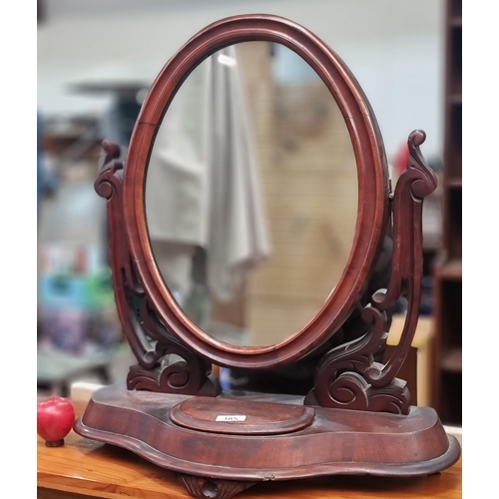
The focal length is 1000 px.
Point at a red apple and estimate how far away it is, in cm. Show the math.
Pixel: (54, 420)
Opposite edges: (51, 446), (57, 397)
Size in pixels = sqrt((57 - 51)**2 + (446 - 397)**2) = 49 px
Real size ~ 8.0 cm
Distance = focal length * real size / size in pixels = 1000 * 8.0 / 49 = 163.3 cm
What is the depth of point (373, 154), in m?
1.510
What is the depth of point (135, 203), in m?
1.642
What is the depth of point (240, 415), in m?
1.517
